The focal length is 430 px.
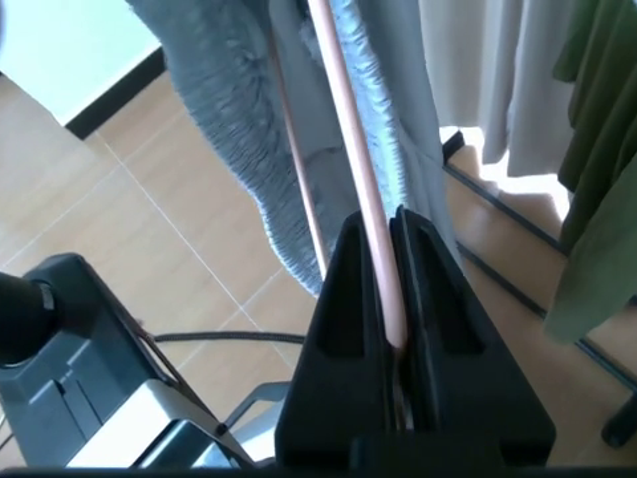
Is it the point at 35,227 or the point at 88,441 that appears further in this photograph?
the point at 35,227

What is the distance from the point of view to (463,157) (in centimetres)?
117.2

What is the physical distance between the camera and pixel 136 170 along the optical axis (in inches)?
63.26

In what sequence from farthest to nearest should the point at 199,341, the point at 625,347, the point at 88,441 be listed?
1. the point at 199,341
2. the point at 625,347
3. the point at 88,441

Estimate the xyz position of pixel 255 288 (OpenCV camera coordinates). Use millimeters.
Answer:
(-177, 143, 1255)

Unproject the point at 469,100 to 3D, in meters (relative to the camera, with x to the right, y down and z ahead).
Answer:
(0.367, -0.337, 1.021)

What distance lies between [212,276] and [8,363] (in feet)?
2.859

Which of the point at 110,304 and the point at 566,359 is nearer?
the point at 110,304

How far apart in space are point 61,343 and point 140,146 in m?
1.327

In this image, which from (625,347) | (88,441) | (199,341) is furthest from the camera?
(199,341)

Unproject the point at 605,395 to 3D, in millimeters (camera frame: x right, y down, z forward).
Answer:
(608, 331, 857)

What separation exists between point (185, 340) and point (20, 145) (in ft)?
4.248

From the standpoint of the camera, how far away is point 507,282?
1.011 meters

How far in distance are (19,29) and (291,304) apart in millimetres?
1310

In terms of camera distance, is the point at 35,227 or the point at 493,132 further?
the point at 35,227

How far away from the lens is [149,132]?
1655 millimetres

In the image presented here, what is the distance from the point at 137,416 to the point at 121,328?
9.3 cm

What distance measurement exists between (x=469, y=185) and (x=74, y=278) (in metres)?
0.948

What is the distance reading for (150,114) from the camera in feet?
5.541

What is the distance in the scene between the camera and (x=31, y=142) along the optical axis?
1901 millimetres

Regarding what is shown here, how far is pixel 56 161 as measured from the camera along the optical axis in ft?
5.892

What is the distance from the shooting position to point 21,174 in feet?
6.053

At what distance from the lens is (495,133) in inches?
40.36
